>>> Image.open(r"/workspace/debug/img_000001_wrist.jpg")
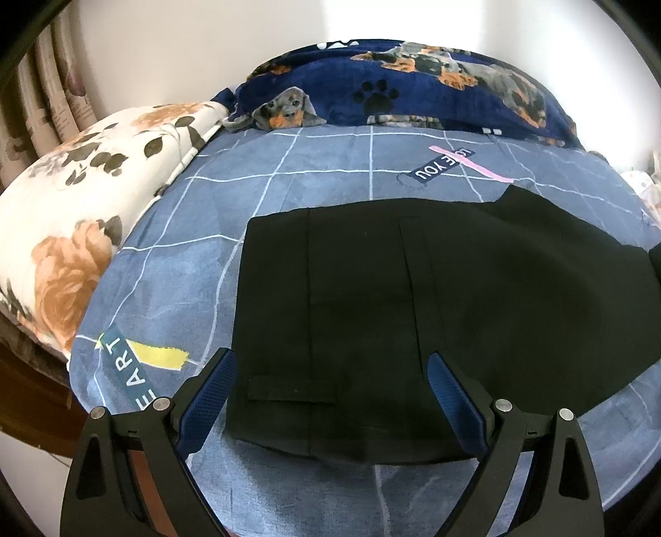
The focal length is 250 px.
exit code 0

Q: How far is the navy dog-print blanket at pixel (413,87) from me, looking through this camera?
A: about 32.8cm
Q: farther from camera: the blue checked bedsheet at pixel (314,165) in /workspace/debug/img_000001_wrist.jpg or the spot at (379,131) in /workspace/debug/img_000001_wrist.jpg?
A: the spot at (379,131) in /workspace/debug/img_000001_wrist.jpg
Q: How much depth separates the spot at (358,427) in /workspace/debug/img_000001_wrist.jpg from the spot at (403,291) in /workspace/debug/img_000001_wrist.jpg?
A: about 3.6cm
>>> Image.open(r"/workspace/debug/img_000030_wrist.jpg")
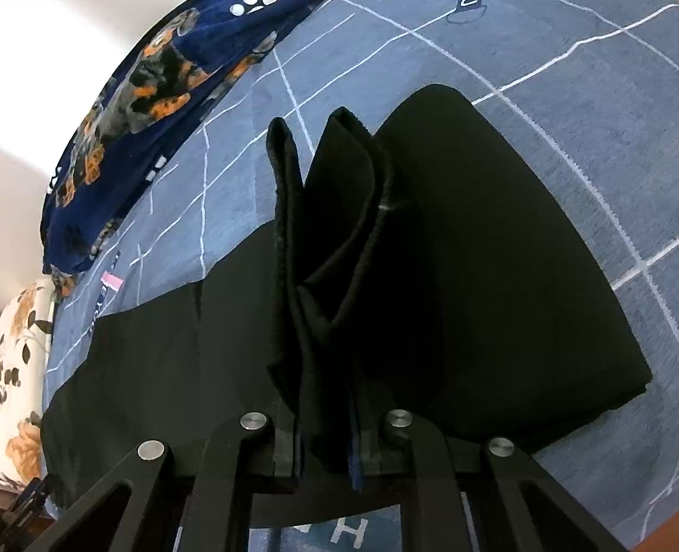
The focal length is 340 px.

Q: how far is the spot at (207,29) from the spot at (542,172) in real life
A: about 46.0cm
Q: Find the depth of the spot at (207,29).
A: about 34.7cm
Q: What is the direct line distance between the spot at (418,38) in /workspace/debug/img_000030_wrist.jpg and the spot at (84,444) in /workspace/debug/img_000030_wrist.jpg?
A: about 53.0cm
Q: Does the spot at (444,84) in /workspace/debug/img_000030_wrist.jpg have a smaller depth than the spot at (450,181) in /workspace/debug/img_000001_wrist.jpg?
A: yes
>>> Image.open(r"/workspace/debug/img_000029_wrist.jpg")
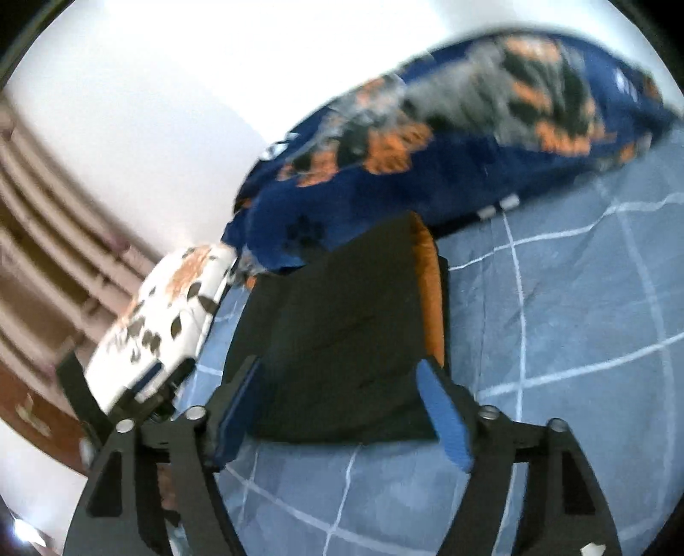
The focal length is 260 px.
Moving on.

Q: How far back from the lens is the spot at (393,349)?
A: about 19.6cm
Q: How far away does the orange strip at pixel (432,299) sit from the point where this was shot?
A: about 19.6cm
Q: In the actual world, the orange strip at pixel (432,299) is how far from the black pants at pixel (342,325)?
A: about 8.8cm
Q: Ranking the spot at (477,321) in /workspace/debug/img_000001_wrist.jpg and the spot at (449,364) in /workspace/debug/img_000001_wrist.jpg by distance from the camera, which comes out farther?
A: the spot at (477,321) in /workspace/debug/img_000001_wrist.jpg
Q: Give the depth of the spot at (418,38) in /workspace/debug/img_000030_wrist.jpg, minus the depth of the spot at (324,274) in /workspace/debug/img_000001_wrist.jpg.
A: 6.2cm
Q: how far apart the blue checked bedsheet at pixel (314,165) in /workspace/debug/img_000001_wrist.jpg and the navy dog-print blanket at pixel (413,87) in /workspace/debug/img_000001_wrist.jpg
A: about 24.5cm
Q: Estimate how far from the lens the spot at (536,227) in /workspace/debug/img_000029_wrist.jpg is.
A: about 19.1cm
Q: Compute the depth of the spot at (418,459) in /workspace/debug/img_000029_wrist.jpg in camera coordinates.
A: about 15.7cm
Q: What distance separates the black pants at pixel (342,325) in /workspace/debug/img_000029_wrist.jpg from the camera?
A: about 24.4cm
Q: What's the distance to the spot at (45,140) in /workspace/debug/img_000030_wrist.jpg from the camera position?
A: about 47.1cm
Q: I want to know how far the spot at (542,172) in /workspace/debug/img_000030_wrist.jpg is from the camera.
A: about 13.1cm
